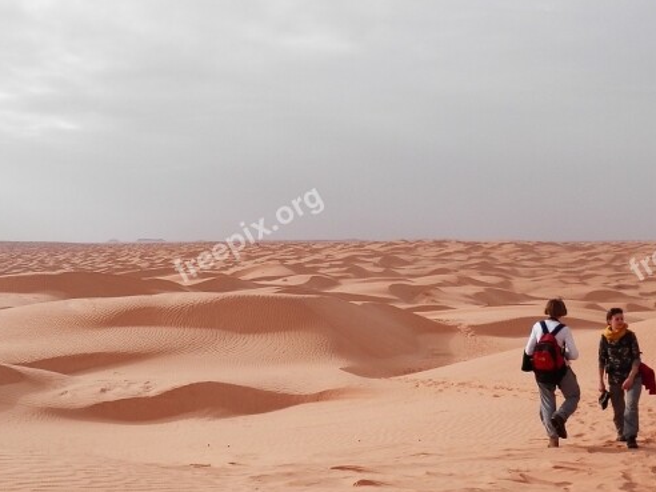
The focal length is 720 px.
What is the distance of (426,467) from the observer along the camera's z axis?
28.1 ft

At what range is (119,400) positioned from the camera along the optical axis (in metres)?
14.3

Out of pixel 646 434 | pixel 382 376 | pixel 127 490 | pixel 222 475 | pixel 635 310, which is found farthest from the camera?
pixel 635 310

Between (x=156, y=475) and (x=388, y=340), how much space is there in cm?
1716

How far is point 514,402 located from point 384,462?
15.7 ft

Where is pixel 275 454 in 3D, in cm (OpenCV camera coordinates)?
(-75, 297, 1016)

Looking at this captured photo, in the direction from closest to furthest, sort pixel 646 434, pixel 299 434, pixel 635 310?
pixel 646 434 → pixel 299 434 → pixel 635 310

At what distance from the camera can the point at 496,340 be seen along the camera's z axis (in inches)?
957

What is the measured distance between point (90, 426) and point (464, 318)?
17588 millimetres

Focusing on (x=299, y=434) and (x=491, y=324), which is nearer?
(x=299, y=434)

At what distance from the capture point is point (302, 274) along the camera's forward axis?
136 feet

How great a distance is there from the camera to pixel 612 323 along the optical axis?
838cm

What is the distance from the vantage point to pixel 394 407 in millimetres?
13644

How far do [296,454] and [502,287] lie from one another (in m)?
31.1

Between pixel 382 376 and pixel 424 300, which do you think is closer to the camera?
pixel 382 376

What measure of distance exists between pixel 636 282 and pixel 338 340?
24.7 metres

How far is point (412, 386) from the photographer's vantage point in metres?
15.7

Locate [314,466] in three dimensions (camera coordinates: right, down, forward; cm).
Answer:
(-17, 264, 856)

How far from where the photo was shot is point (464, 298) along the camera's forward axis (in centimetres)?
3528

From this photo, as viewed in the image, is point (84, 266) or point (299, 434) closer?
point (299, 434)

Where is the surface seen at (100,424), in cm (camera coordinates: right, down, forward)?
(-428, 337, 1326)

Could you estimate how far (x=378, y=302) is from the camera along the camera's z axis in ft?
98.2

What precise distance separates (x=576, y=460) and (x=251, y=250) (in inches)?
2428
